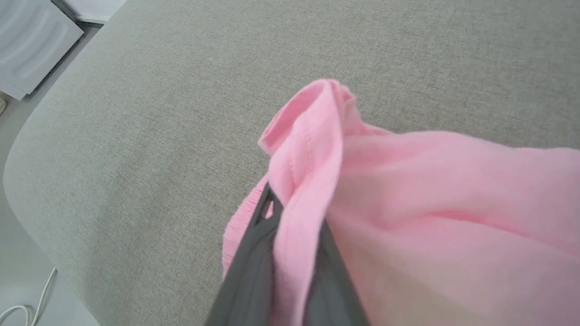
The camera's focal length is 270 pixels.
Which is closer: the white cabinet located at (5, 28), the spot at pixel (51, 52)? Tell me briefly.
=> Going with the white cabinet located at (5, 28).
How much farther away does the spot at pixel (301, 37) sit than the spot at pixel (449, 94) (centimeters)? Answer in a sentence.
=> The spot at pixel (301, 37) is 7.1 cm farther back.
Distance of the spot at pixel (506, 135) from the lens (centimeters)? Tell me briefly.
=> Somewhere near 16.3 cm.
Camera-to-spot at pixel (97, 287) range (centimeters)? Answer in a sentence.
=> The spot at pixel (97, 287) sits about 22.9 cm away.
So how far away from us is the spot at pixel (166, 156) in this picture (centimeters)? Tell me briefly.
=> Roughly 24.4 cm from the viewpoint.
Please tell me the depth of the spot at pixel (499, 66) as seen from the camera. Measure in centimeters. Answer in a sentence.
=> The depth is 18.6 cm.
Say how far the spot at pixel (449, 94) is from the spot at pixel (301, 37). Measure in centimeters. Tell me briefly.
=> ~14.6 cm
